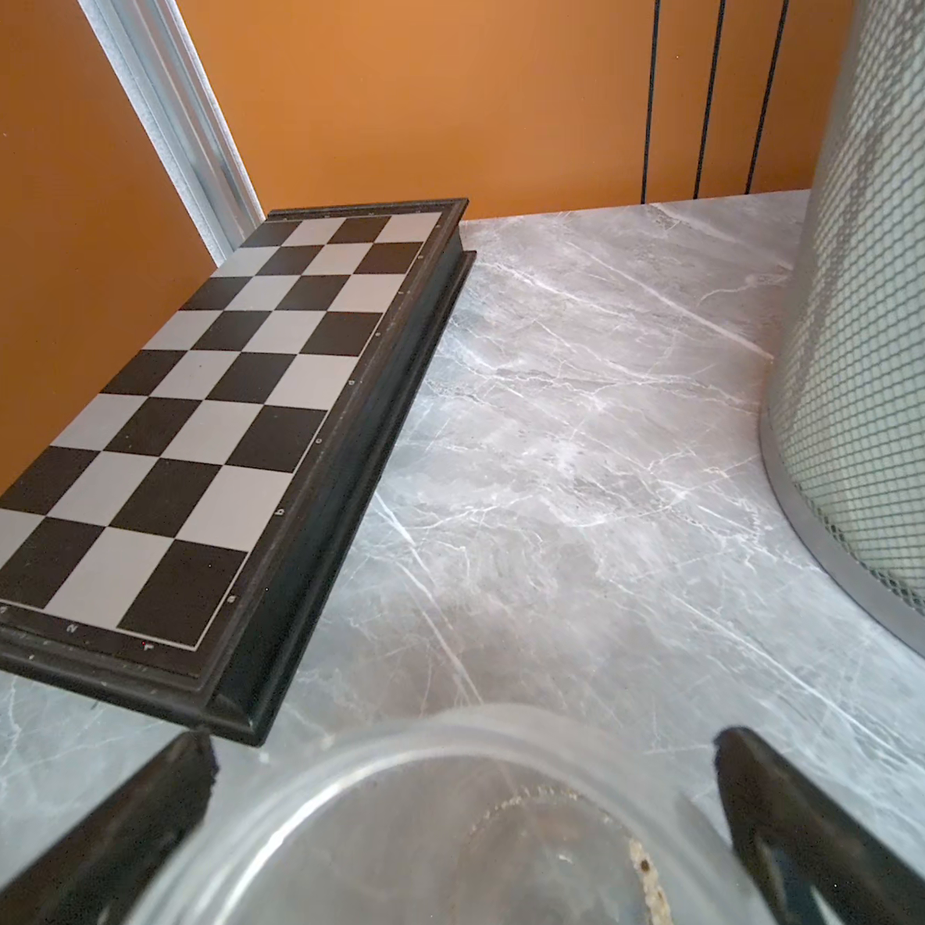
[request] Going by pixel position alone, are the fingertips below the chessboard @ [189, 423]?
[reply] yes
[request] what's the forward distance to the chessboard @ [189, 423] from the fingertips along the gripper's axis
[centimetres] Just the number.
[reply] 16.9
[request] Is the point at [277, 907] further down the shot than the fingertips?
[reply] yes
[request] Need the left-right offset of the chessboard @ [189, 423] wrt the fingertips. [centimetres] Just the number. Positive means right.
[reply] -13.3
